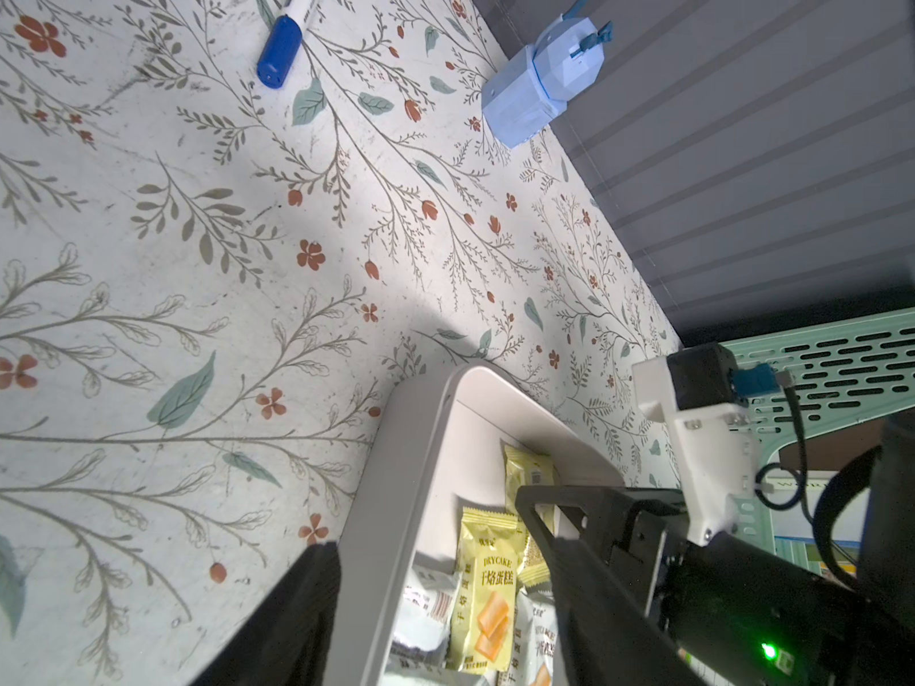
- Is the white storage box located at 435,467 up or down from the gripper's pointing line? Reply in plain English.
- For pointing at the white storage box located at 435,467, the required vertical shift in the end effector's frame is down.
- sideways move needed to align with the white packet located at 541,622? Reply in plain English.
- Just about 6.7 cm to the right.
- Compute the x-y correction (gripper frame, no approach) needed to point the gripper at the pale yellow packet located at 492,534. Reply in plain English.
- Move 3.4 cm to the right and 12.8 cm down.
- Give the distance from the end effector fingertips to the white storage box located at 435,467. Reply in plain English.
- Roughly 8.0 cm.
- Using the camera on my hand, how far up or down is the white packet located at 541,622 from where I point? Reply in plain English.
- Moving 18.0 cm down aligns it.
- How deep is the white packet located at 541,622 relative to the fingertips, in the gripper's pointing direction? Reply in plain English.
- That'd be 8.5 cm.
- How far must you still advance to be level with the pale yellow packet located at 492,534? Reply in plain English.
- It's 10.7 cm.
